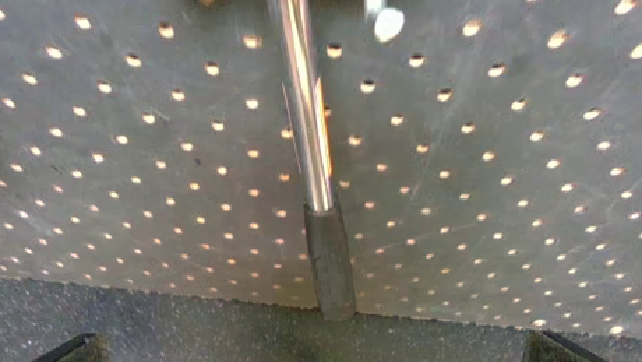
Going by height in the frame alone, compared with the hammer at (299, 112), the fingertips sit lower.
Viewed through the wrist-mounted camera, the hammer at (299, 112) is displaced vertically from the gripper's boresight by 0.03 meters up.
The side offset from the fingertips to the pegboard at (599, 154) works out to 0.10 meters to the right.
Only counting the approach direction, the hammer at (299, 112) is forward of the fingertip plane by 0.07 meters.
